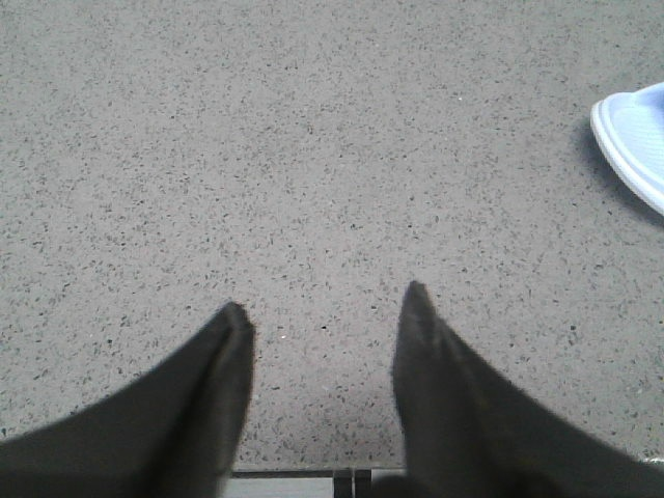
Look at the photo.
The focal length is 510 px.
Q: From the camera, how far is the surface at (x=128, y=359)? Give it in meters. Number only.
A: 0.264
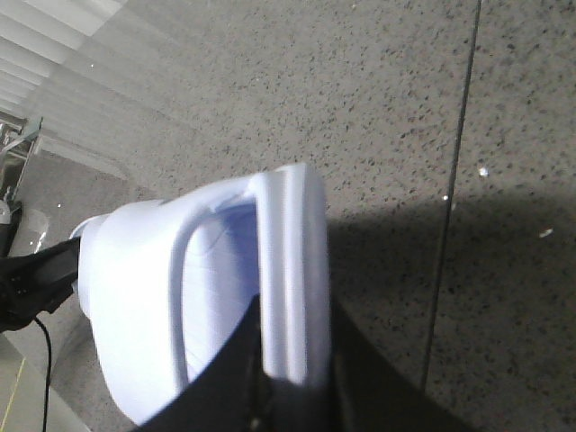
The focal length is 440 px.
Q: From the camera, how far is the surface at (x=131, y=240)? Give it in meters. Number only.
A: 0.159
